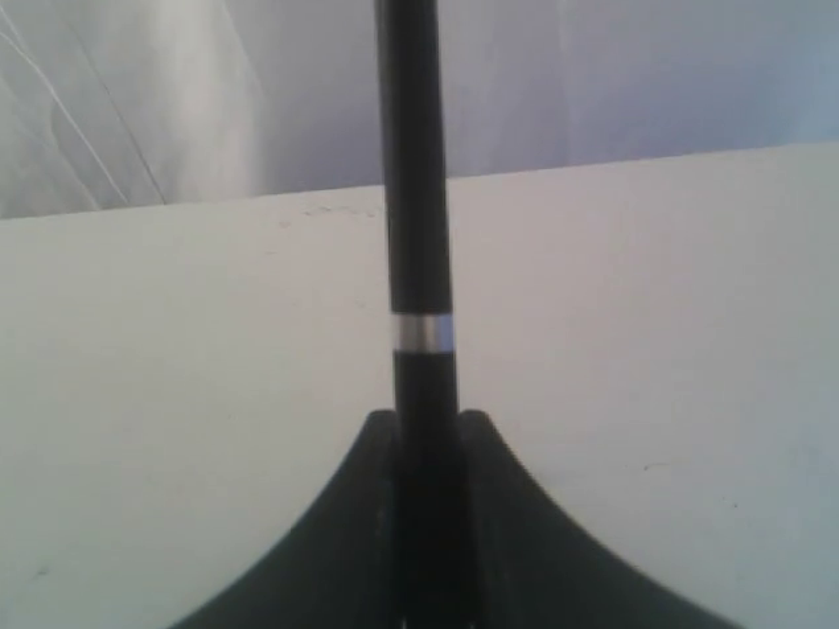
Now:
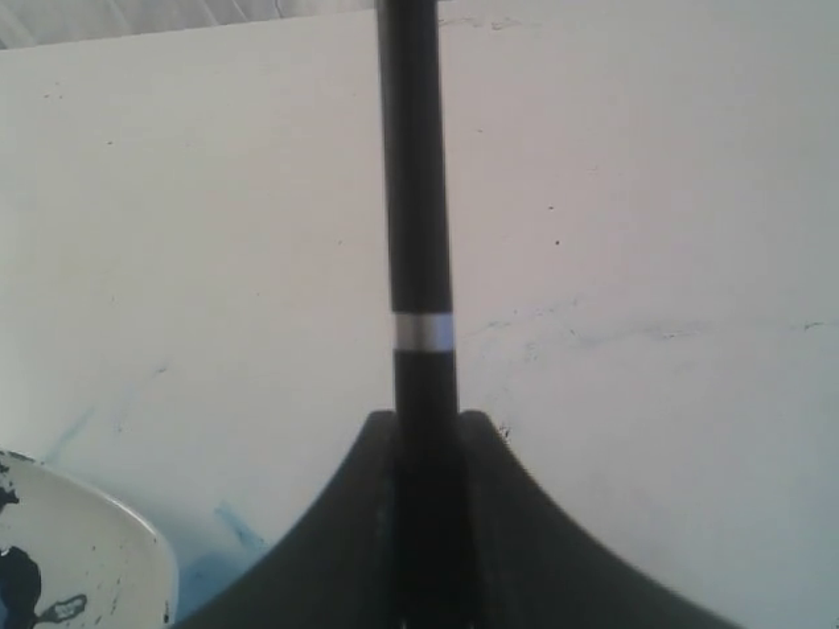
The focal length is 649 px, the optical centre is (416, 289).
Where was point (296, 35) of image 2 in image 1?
[181, 221]
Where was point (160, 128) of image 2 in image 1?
[41, 316]
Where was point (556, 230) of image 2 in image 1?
hidden
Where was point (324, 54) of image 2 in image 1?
[210, 240]
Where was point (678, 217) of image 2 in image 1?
[535, 379]
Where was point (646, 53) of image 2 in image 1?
[494, 237]
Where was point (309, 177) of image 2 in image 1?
[201, 359]
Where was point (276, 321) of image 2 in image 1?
[172, 511]
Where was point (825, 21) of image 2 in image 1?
[627, 210]
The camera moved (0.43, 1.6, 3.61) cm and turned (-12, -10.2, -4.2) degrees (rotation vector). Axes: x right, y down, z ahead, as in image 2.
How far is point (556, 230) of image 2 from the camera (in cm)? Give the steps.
In image 1: hidden, so can't triangulate
Depth by eye ≈ 31.6 cm
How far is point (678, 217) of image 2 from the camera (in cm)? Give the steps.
In image 1: (535, 379)
Lens distortion: small
With the camera's turn undone = (535, 379) rotated by (12, 10.2, 4.2) degrees = (656, 256)
Disparity in y = 256 - 217 = 39 px
Pixels from centre = 256 - 289 = -33 px
Depth = (focal length * move down - pixels from centre * move ahead) / disparity = (649 * 1.6 - (-33) * 3.61) / 39 = (1038.4 - (-119.13)) / 39 = 1157.53 / 39 = 29.7 cm
